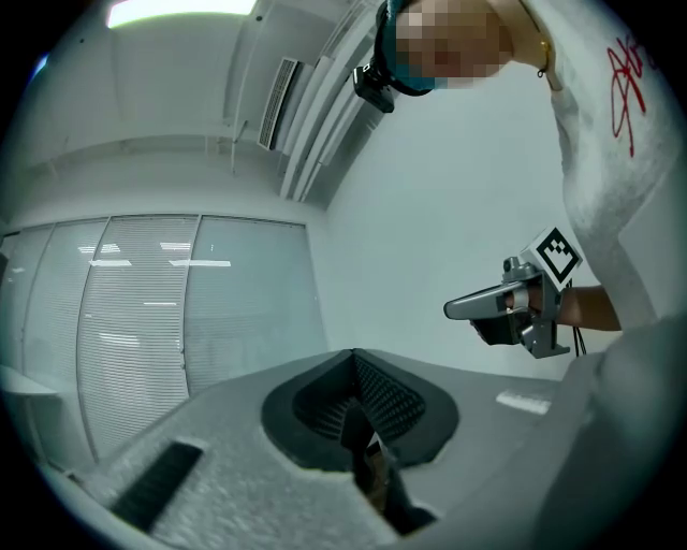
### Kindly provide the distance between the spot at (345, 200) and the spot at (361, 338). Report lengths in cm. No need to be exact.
148 cm

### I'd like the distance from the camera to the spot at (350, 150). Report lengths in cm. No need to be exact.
169 cm

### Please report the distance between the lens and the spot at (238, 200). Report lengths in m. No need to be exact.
1.58 m

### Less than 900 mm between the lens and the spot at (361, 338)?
no

